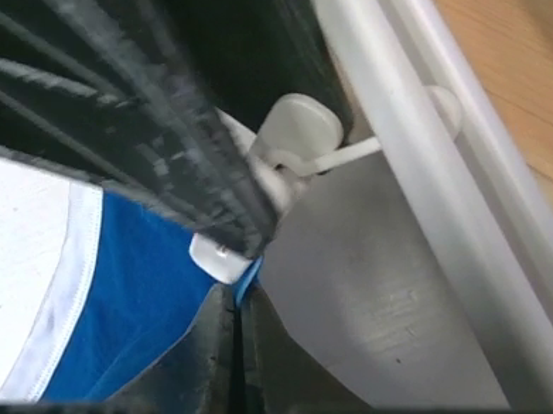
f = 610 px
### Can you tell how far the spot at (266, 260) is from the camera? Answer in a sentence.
In camera coordinates, the spot at (266, 260) has a depth of 10.1 inches.

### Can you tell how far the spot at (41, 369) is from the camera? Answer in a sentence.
In camera coordinates, the spot at (41, 369) has a depth of 10.5 inches.

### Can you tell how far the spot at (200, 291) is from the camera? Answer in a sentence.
In camera coordinates, the spot at (200, 291) has a depth of 10.2 inches.

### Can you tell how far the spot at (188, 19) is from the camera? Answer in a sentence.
In camera coordinates, the spot at (188, 19) has a depth of 4.9 inches.

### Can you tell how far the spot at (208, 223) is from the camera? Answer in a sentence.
In camera coordinates, the spot at (208, 223) has a depth of 4.5 inches.

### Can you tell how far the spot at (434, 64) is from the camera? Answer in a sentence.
In camera coordinates, the spot at (434, 64) has a depth of 4.4 inches.

